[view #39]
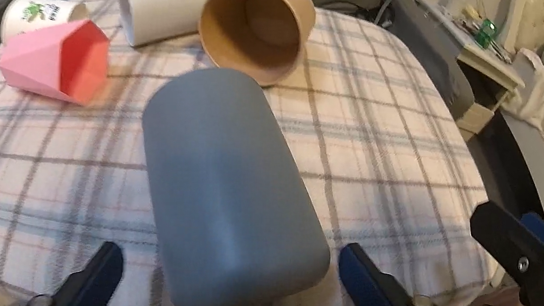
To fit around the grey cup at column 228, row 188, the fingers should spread 6.3 centimetres.
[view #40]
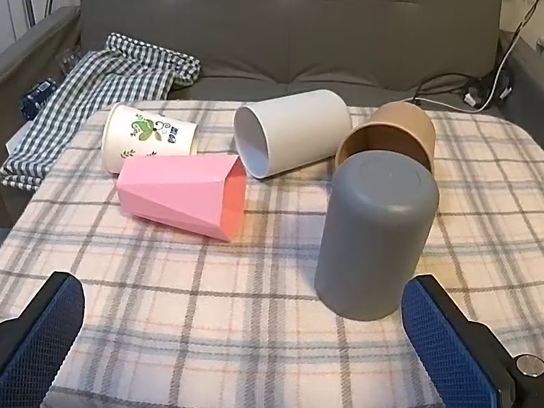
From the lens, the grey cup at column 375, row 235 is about 22.7 centimetres away.
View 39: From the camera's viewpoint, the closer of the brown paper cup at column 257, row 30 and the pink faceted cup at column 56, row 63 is the pink faceted cup.
